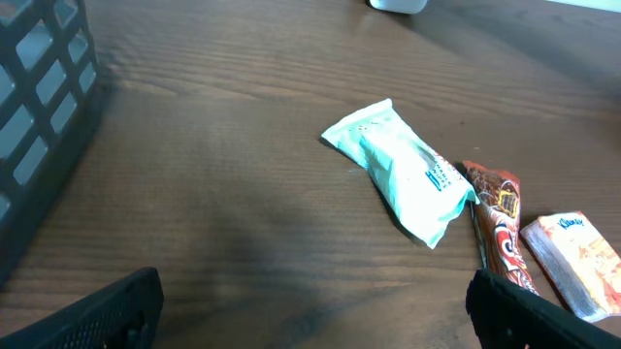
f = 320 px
distance from camera to the surface at (115, 60):
28.5 cm.
distance from camera to the surface at (507, 111):
36.6 cm.
distance from camera to the surface at (167, 284):
18.6 cm.
